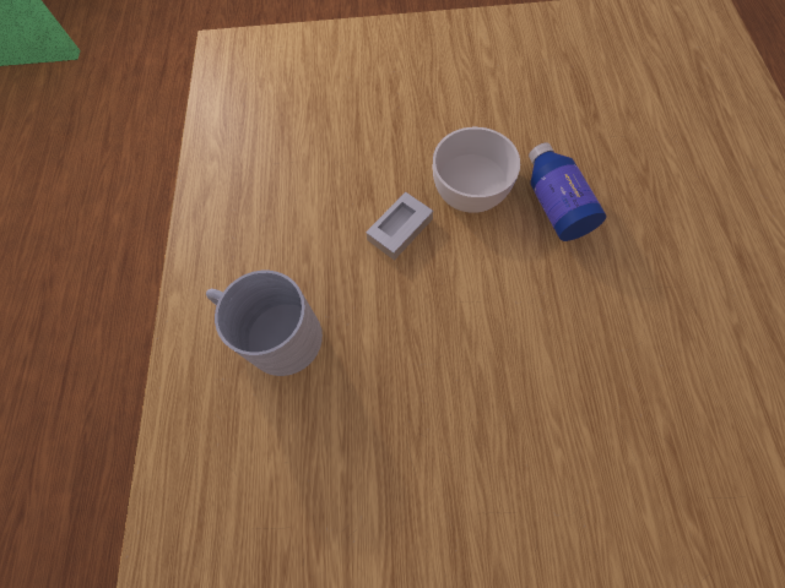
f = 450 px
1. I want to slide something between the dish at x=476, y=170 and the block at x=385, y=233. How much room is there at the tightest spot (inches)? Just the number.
1.0
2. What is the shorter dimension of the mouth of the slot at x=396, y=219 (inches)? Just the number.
0.9
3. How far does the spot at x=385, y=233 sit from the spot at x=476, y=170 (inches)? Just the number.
6.3
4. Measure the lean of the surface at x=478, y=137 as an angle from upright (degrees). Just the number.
4
